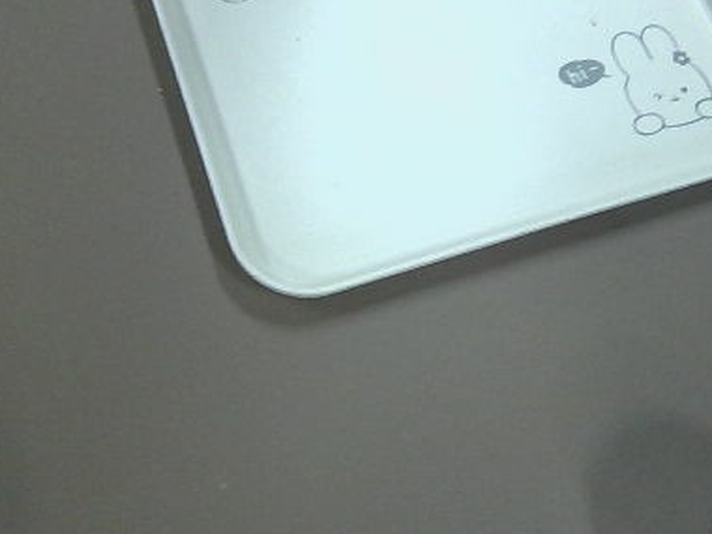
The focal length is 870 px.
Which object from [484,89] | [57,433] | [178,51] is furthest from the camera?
[484,89]

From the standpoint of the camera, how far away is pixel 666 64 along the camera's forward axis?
46.2 cm

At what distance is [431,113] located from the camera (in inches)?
16.71

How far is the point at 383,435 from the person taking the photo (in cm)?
36.5

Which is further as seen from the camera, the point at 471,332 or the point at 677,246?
the point at 677,246

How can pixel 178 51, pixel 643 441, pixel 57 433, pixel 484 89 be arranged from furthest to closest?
pixel 484 89
pixel 178 51
pixel 643 441
pixel 57 433

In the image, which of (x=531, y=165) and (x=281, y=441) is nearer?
(x=281, y=441)

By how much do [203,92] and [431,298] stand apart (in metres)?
0.14

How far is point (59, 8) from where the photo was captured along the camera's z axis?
1.349 ft

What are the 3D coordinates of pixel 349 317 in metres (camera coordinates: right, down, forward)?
(-0.003, 0.022, 0.381)

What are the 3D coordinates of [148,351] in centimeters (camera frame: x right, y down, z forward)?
(-8.2, 3.3, 36.2)

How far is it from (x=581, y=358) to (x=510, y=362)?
0.04 meters

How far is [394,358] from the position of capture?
1.239ft

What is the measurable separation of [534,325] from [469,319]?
31 mm

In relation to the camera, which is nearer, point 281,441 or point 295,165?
point 281,441

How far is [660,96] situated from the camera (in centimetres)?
45.3

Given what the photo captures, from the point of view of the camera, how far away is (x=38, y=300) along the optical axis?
36.3cm

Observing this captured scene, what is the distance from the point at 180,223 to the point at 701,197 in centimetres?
25.9

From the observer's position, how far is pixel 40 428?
1.135 feet

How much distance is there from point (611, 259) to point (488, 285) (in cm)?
6.6

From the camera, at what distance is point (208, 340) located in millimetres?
368

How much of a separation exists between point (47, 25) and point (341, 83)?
13.4 cm

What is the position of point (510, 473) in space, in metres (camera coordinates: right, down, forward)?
(0.065, 0.087, 0.368)
